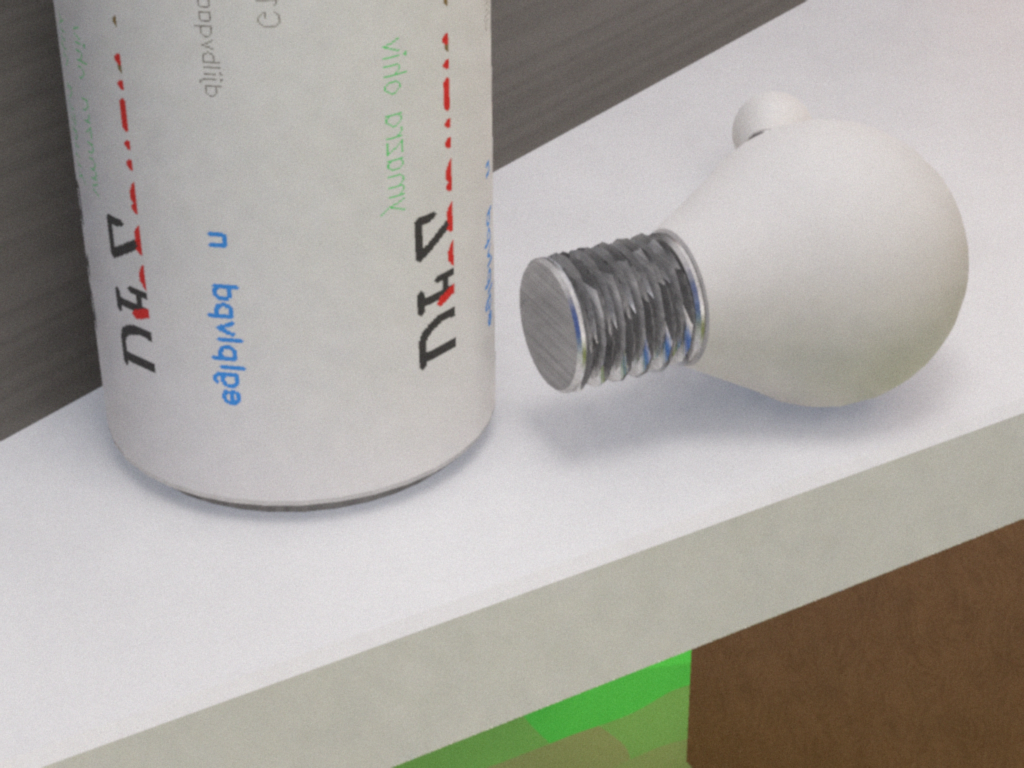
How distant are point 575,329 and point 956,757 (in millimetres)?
863

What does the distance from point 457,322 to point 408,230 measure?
0.024 m

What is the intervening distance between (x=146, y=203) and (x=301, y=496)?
59mm

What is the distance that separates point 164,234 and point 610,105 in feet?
0.720

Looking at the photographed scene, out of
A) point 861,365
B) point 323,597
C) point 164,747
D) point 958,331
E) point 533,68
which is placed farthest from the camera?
point 533,68

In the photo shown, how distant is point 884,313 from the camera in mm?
346

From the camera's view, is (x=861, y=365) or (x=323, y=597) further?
(x=861, y=365)

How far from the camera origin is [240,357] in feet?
1.070

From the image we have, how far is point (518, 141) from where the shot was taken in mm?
484

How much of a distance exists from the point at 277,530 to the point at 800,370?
0.099 metres

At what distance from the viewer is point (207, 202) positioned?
0.313 meters

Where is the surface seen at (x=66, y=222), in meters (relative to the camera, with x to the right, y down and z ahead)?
(-0.084, -0.030, 0.366)

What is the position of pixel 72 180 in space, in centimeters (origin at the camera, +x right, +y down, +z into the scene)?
(-8.3, -3.8, 36.4)

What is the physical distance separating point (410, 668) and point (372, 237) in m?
0.072

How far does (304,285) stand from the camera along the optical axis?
32.0 cm

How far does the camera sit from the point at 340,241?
318 mm

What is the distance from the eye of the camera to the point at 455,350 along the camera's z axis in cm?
34.3

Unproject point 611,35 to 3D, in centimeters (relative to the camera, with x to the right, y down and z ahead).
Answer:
(2.6, -9.1, 50.6)

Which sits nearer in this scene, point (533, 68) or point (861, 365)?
point (861, 365)

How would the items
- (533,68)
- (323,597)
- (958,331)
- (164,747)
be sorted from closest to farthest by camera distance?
(164,747) < (323,597) < (958,331) < (533,68)

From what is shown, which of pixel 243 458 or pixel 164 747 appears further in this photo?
pixel 243 458

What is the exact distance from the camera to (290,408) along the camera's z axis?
1.085 ft

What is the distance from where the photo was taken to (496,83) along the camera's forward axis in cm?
46.9
